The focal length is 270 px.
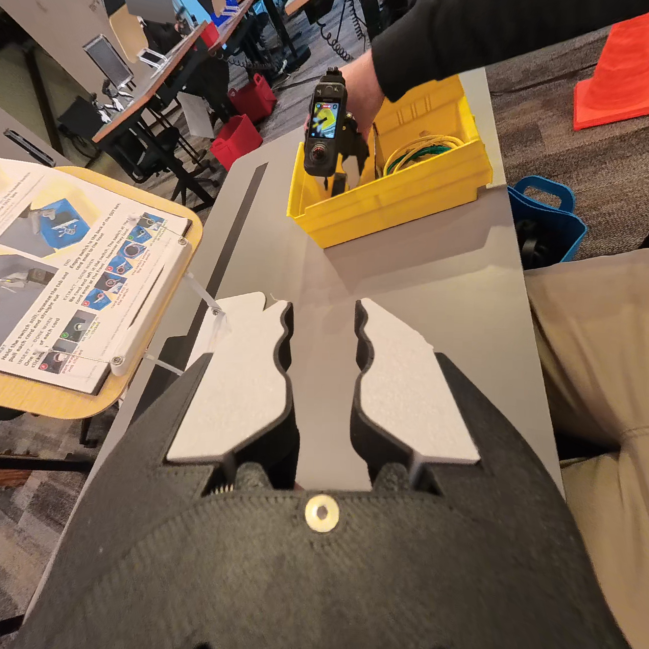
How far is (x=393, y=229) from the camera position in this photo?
464 mm

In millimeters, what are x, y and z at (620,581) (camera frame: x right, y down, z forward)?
(228, 199, 210)

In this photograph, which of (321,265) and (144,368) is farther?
(144,368)

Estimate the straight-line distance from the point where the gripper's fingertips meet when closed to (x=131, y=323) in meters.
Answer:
0.342

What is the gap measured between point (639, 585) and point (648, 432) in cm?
11.6

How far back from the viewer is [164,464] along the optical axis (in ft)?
0.199

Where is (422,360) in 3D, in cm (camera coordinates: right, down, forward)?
(3.2, 1.2, 8.9)

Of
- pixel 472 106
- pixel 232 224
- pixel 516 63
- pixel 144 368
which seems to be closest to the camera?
pixel 472 106

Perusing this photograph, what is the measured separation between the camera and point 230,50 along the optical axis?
2709 millimetres

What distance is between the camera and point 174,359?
1.941ft

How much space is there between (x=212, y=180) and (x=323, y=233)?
112.04 inches

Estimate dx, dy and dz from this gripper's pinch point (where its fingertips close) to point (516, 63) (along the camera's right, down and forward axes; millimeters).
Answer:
(1100, -1485, 1419)

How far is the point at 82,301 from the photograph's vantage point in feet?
1.183

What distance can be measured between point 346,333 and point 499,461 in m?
0.353

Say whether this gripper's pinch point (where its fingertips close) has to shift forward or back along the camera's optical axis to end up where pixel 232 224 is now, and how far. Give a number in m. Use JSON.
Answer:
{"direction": "forward", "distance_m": 0.607}

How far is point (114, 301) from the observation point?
0.370 m

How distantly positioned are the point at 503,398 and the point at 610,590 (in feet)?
0.500

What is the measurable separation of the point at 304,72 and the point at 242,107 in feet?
2.842

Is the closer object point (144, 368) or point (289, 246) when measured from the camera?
point (289, 246)

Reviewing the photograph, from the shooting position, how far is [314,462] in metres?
0.347

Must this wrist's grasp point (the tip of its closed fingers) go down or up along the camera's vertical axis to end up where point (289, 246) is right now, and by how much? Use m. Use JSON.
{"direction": "up", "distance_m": 0.157}

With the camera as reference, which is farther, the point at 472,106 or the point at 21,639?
the point at 472,106

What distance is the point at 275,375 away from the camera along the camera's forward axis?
3.27 inches

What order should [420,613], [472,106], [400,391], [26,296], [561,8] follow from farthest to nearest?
[472,106] > [26,296] > [561,8] > [400,391] > [420,613]

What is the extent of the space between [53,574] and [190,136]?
5580 millimetres

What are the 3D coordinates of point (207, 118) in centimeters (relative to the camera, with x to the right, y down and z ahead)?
(-132.7, -233.9, 308.6)

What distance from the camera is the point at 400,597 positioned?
0.040 meters
